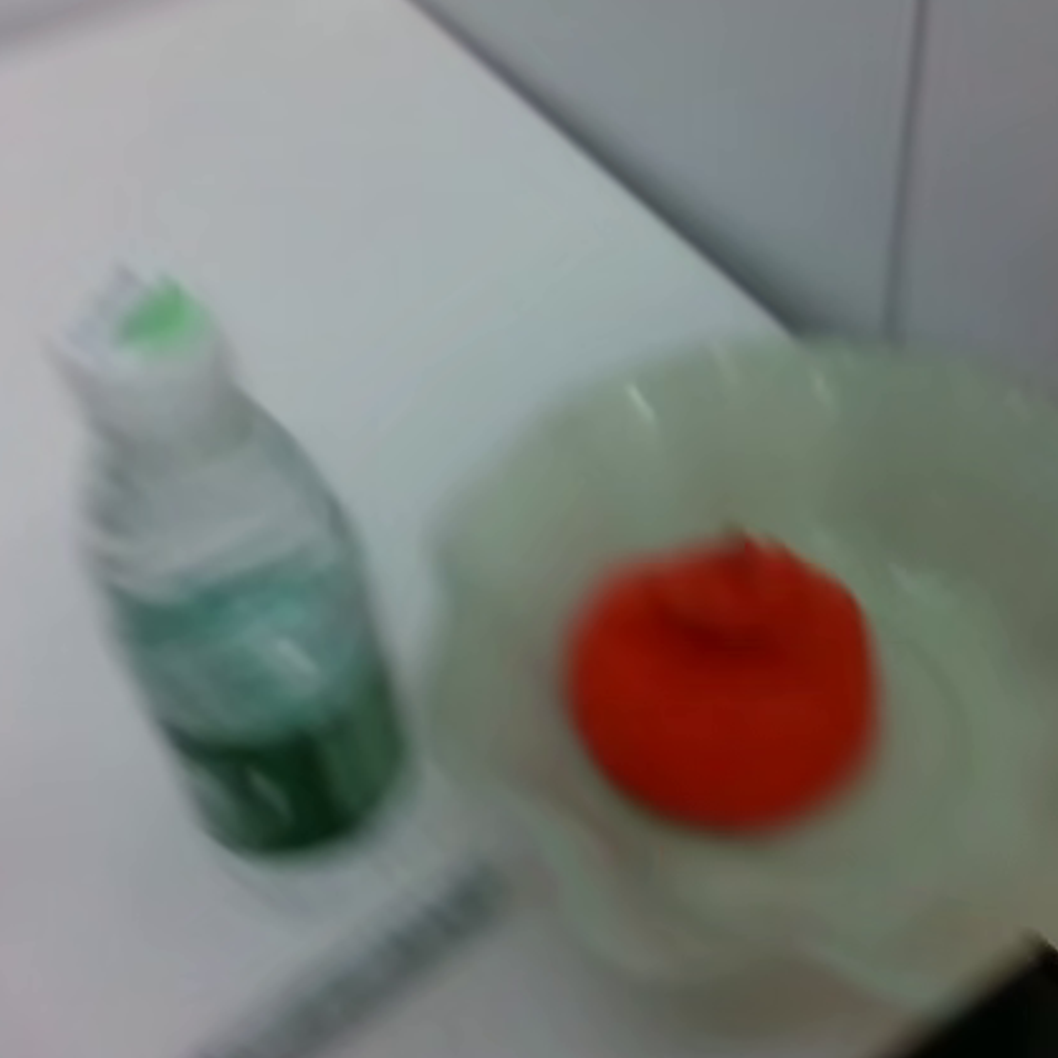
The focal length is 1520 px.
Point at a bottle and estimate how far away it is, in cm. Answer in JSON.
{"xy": [223, 559], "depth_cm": 32.4}
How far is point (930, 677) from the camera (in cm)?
44.8
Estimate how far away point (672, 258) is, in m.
0.58
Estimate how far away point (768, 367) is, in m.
0.47
